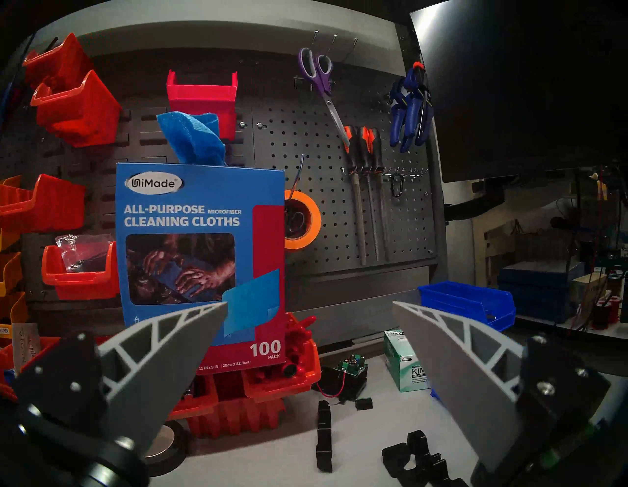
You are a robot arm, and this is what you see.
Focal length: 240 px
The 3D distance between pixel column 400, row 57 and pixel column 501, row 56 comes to 0.45 m.
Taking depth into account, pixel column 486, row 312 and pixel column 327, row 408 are 0.40 m apart.
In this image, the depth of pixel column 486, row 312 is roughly 0.48 m.
